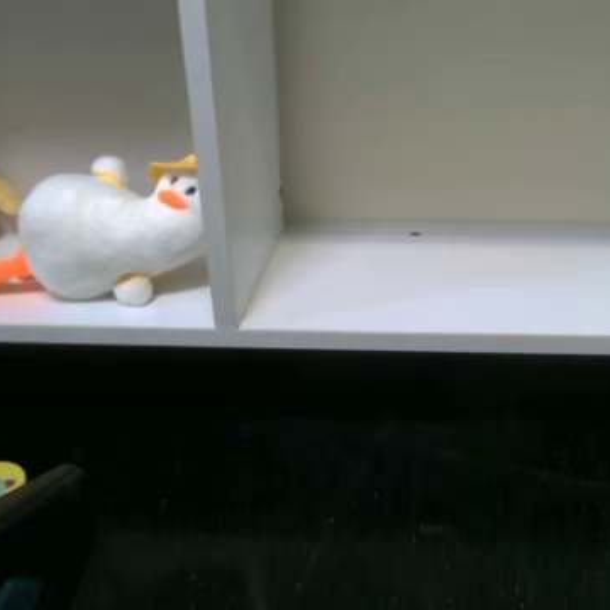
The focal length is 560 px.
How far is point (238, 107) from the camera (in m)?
0.306
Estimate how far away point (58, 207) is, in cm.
31.5
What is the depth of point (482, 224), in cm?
47.1
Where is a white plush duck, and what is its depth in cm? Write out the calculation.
Position in the image: (102, 236)
Edge pixels: (69, 175), (71, 299)
Size in pixels = √((71 - 69)² + (299 - 175)²) = 124 px
Physical size ≈ 7.3 cm
Distance = focal length · physical size / size in pixels = 560 · 7.3 / 124 = 33.0 cm
